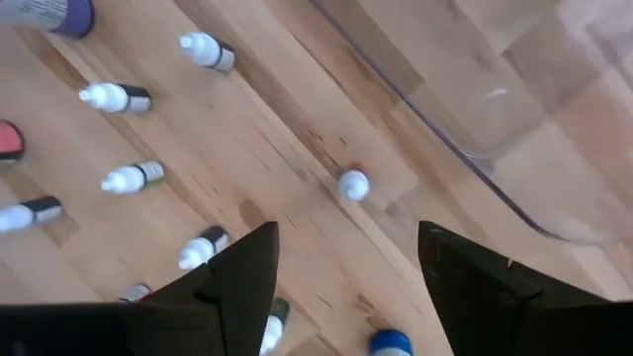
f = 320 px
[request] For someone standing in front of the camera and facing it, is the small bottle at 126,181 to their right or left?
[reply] right
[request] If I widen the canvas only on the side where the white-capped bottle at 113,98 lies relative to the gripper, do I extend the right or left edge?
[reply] left
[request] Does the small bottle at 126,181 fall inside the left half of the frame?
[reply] yes
